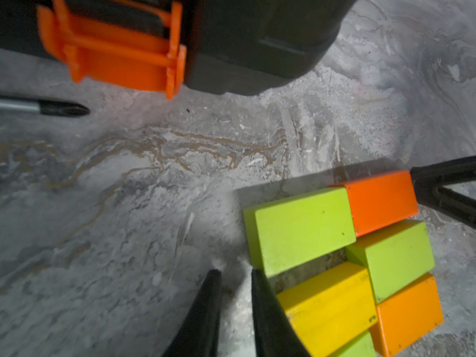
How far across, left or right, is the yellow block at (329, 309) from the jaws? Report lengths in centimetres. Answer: It's 4.6cm to the right.
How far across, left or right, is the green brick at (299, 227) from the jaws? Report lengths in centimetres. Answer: It's 3.1cm to the right.
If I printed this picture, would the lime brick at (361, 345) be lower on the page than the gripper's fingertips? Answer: Yes.
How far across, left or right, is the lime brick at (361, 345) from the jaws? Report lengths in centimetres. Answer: It's 6.6cm to the right.
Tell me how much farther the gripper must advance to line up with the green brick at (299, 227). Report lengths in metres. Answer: Something like 0.014m.
